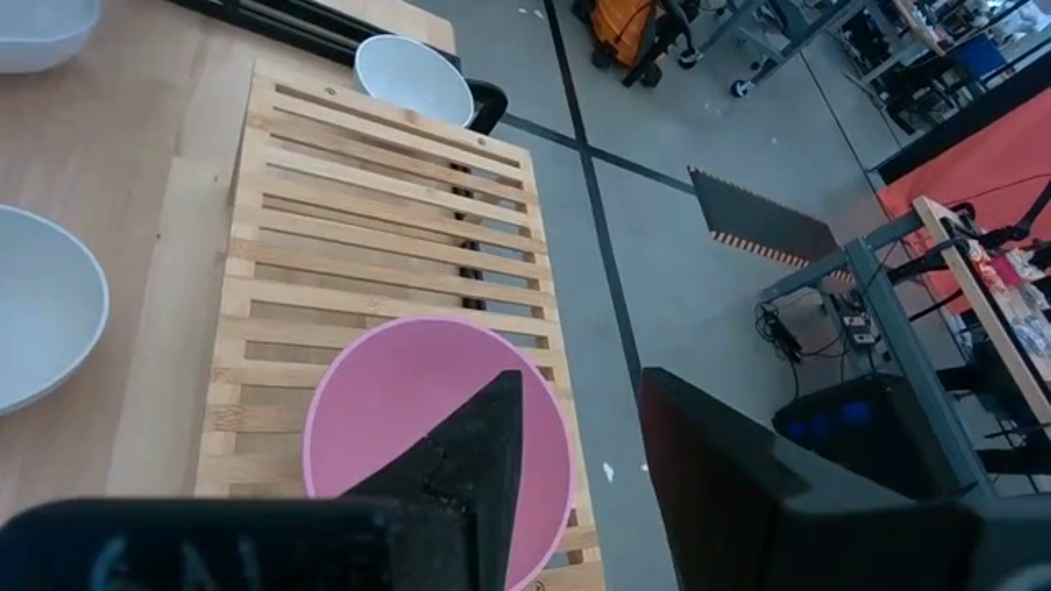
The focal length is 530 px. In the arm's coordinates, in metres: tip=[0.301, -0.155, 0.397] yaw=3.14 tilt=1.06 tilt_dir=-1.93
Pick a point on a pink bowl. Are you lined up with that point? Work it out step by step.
Pink bowl: at (421, 361)
Where the gripper would land if it went straight down: (254, 580)
Offset right in the image ≈ 0.030 m
Offset up in the image ≈ 0.095 m
Image right, in the arm's axes = (cos(yaw), sin(yaw)) = (cos(3.14), sin(3.14)) = (-1.000, 0.002)
Image up, in the arm's axes = (-sin(yaw), cos(yaw)) = (-0.002, -1.000)
Move = offset right × image right + offset up × image up = 0.030 × (-1.000, 0.002) + 0.095 × (-0.002, -1.000) = (-0.030, -0.095) m
Target = tip + move = (0.301, -0.155) + (-0.030, -0.095) = (0.271, -0.250) m
Distance to move = √((-0.030)² + (-0.095)²) = 0.100 m
Lined up (within 0.02 m)? 0.100 ≥ 0.02, so no
